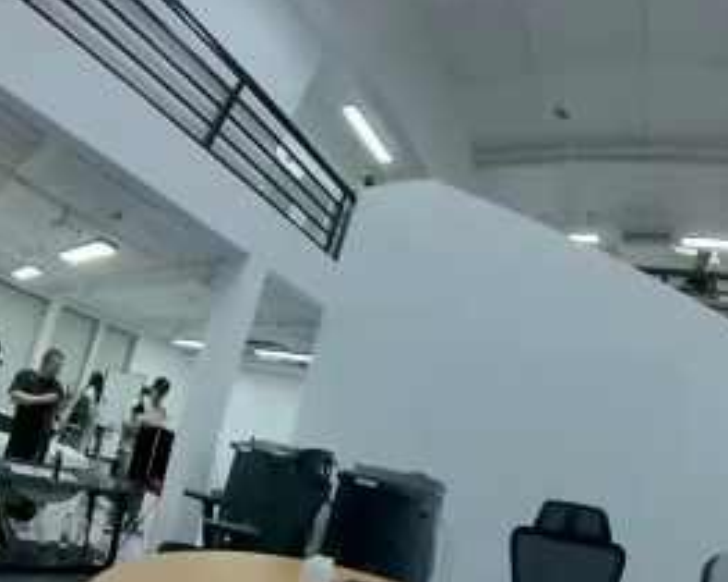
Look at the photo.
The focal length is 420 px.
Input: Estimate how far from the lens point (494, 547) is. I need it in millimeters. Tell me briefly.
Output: The estimated depth of point (494, 547) from the camera is 2211 mm.
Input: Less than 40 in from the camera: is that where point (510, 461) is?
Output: no
